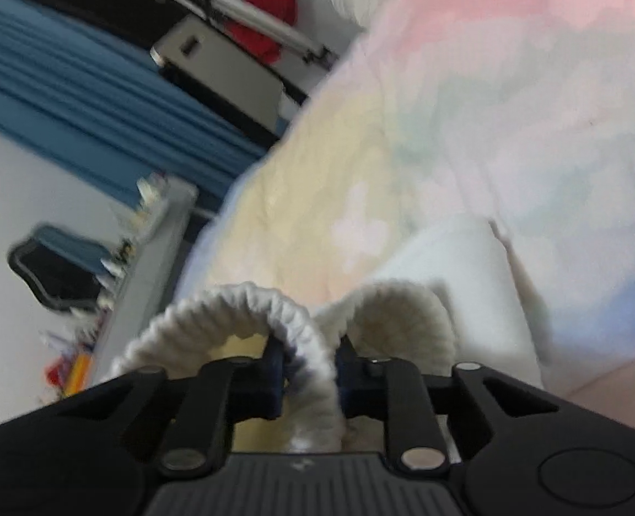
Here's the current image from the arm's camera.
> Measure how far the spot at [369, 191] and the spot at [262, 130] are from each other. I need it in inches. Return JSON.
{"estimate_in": 26.6}
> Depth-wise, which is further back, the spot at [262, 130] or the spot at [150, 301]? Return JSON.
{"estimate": "spot at [150, 301]"}
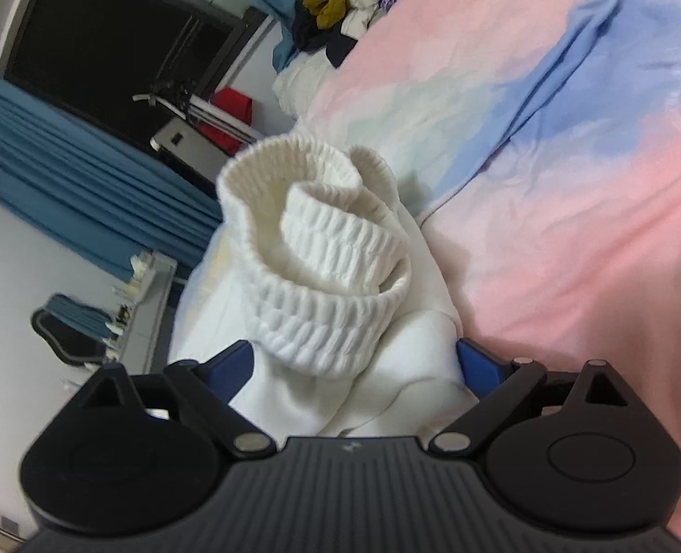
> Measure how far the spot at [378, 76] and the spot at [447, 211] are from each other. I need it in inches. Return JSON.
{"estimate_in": 11.3}
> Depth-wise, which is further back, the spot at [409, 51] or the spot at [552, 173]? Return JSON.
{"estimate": "spot at [409, 51]"}
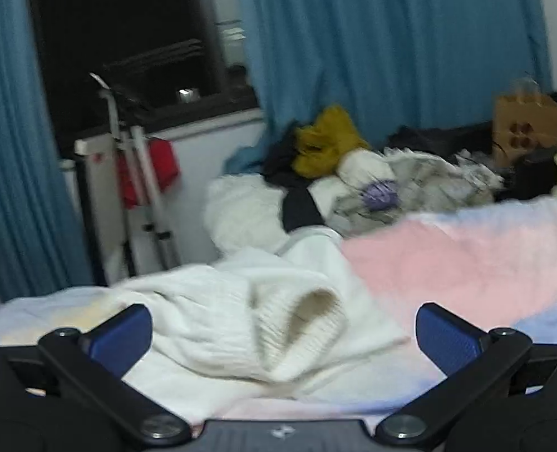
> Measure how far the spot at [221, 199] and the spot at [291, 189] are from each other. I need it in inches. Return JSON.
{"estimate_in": 9.9}
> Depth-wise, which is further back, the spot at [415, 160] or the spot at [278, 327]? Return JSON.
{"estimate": "spot at [415, 160]"}
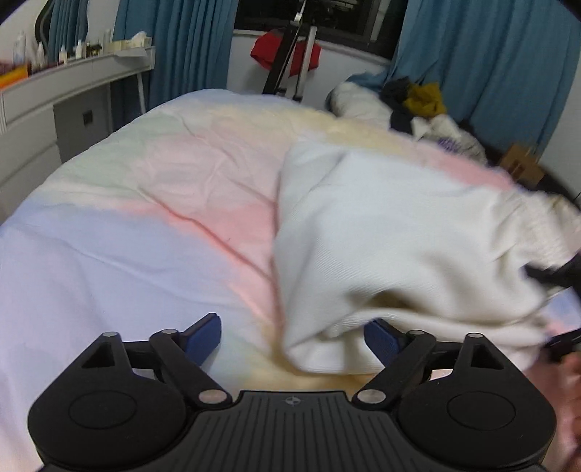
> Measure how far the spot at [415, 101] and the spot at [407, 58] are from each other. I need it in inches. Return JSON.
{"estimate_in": 14.4}
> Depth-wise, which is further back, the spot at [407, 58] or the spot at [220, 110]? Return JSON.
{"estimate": "spot at [407, 58]"}
